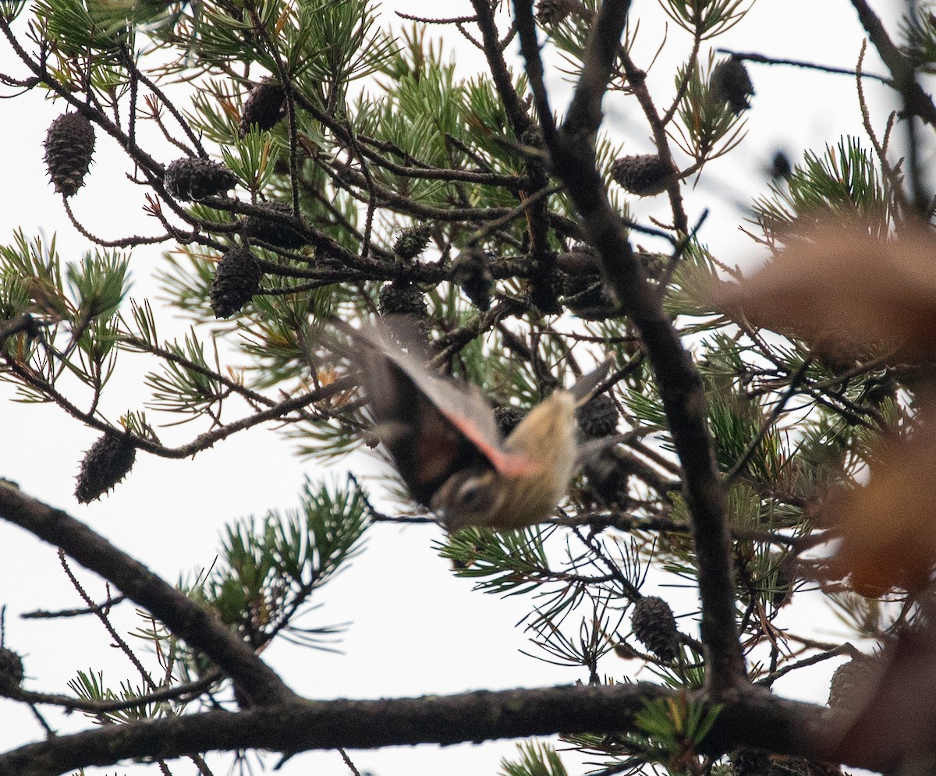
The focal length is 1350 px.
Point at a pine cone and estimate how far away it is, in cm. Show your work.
Location: (69, 152)
Opposite edges: (65, 196), (72, 113)
Apparent span = √((72 - 65)² + (196 - 113)²) = 83 px
Real span ≈ 5.4 cm
Distance from the camera = focal length · real span / apparent span = 1350 · 5.4 / 83 = 87.8 cm
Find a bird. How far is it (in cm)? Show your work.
Location: (469, 437)
Opposite edges: (352, 360), (566, 490)
Apparent span = √((566 - 352)² + (490 - 360)²) = 250 px
Real span ≈ 13.4 cm
Distance from the camera = focal length · real span / apparent span = 1350 · 13.4 / 250 = 72.4 cm
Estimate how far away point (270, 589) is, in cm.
68.9
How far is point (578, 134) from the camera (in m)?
0.600
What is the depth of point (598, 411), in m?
0.931
